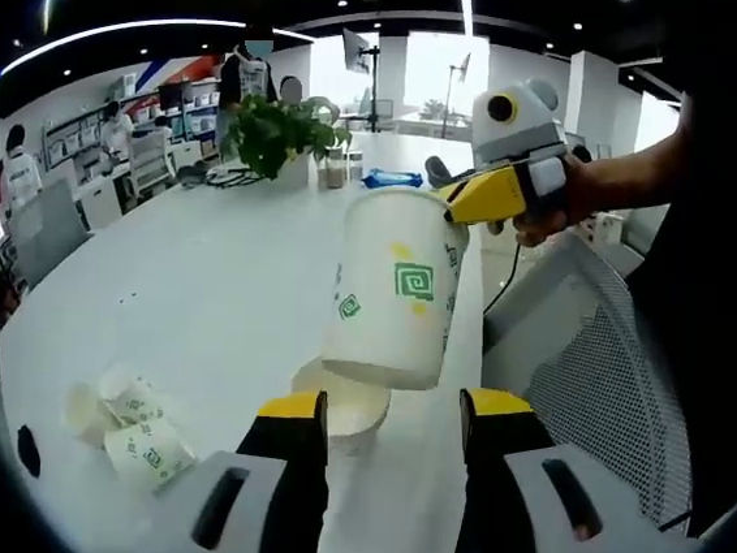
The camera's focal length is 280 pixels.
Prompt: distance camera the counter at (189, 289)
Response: 42.0 centimetres.

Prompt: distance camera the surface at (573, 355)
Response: 22.1 centimetres.

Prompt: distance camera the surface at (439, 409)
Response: 26.6 centimetres.

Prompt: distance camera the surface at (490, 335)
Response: 36.2 centimetres.

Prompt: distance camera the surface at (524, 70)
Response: 346.3 centimetres.

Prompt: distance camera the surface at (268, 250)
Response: 51.9 centimetres.

